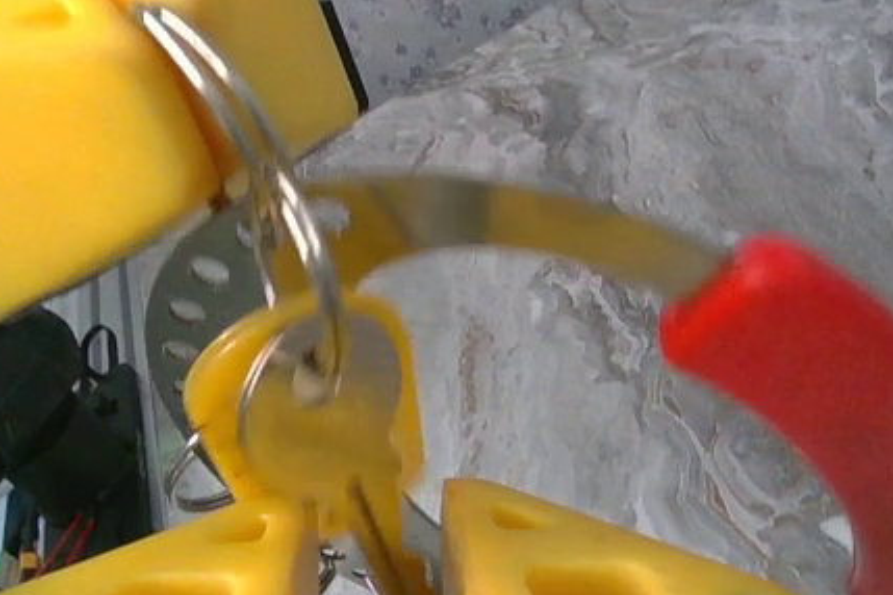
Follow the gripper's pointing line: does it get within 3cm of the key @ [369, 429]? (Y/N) Y.
